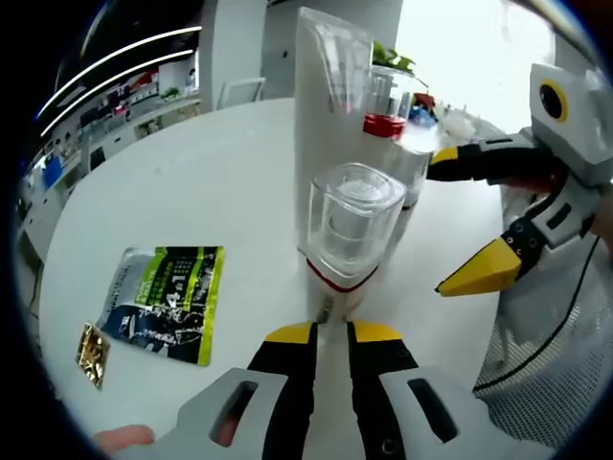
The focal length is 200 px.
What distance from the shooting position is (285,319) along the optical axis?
0.15 m

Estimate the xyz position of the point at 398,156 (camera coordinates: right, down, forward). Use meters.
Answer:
(0.045, -0.048, 0.113)

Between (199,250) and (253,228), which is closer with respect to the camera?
(199,250)

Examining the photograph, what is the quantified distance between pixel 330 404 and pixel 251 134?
535 mm

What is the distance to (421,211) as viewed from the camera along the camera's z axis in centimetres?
26.9

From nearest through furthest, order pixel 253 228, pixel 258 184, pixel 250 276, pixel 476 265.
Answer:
pixel 476 265, pixel 250 276, pixel 253 228, pixel 258 184

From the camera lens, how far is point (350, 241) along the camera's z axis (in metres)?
0.07

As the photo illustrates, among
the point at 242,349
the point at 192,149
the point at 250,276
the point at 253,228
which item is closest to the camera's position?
the point at 242,349

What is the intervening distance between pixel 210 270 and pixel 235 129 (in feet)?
1.55

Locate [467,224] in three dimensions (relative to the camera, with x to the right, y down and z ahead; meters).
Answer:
(0.220, -0.016, 0.261)

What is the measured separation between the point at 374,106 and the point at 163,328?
23.8 cm

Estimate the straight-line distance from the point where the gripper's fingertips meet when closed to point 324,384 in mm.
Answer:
55

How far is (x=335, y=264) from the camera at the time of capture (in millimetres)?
78

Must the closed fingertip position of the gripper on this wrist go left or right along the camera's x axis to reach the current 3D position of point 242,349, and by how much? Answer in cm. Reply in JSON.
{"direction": "left", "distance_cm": 6.0}

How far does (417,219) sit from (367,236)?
0.21 m

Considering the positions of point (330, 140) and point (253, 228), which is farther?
point (253, 228)

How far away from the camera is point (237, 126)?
1.667ft

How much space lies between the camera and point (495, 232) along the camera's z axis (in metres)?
0.26

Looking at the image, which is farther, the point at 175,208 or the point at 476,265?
the point at 175,208

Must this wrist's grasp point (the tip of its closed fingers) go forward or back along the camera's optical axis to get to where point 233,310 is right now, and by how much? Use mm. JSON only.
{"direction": "forward", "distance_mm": 23}

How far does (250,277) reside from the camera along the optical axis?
0.17 meters

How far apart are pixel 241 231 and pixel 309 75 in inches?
7.04

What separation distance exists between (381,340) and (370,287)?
0.316ft

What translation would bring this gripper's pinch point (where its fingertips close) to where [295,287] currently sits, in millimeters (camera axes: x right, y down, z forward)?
(-24, -6, 46)

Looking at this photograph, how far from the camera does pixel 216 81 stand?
164.3cm

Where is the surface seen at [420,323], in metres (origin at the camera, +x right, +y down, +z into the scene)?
(0.083, 0.077, 0.152)

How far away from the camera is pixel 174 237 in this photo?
192mm
